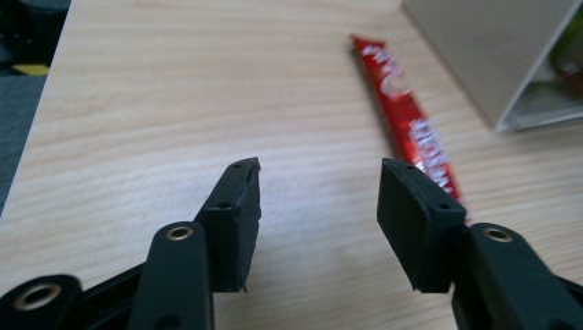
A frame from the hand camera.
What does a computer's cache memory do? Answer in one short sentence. It keeps frequently used data close at hand so the processor can reach it quickly.
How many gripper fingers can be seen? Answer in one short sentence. Two gripper fingers can be seen.
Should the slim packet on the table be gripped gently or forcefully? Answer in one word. Gently
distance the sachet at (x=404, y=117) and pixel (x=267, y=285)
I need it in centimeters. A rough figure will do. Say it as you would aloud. ten centimetres
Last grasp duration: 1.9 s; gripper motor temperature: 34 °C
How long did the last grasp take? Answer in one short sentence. The last grasp took 1.9 s.
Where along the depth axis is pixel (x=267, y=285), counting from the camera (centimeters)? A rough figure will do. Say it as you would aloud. eleven centimetres
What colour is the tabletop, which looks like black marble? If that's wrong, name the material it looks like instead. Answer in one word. Wood
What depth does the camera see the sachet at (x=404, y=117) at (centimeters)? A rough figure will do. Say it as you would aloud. fifteen centimetres
